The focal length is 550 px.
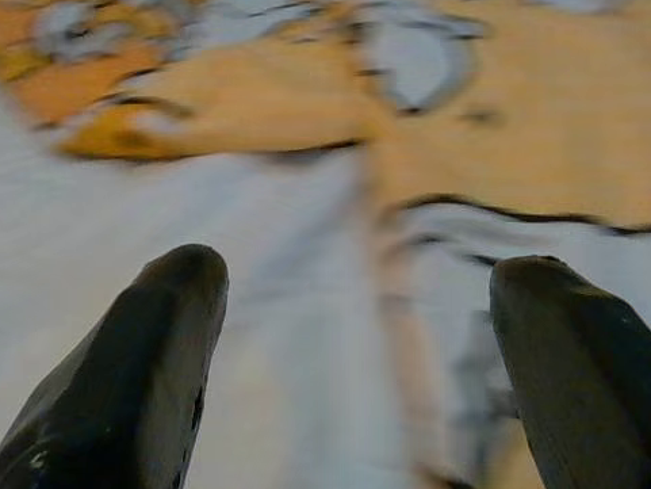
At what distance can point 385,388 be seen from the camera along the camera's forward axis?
0.261 m

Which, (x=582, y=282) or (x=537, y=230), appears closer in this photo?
(x=582, y=282)

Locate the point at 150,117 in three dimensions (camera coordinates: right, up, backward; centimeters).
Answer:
(-12.5, 9.1, -39.1)

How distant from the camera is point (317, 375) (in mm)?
266

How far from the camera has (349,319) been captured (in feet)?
0.942

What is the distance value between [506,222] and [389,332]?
0.104 metres

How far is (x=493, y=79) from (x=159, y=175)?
0.806ft

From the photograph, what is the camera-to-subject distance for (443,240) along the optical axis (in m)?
0.310

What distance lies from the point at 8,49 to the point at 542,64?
0.484 m

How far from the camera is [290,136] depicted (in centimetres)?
37.8

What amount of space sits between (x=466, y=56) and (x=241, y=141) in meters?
0.183

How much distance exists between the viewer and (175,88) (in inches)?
16.06

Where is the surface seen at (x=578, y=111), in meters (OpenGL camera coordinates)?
(0.172, 0.090, -0.372)

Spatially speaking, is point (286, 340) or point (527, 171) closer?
point (286, 340)

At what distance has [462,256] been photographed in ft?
0.999

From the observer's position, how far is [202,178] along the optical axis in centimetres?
36.5

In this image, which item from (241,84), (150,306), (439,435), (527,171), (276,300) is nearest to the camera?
(150,306)

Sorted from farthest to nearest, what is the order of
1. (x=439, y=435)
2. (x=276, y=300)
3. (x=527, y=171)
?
(x=527, y=171) → (x=276, y=300) → (x=439, y=435)

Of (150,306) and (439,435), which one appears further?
(439,435)

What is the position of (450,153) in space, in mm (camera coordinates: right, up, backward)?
(79, 57, -349)

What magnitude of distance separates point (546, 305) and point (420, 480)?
0.592 ft

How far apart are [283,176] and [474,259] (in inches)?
5.25

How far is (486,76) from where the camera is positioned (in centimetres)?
39.7
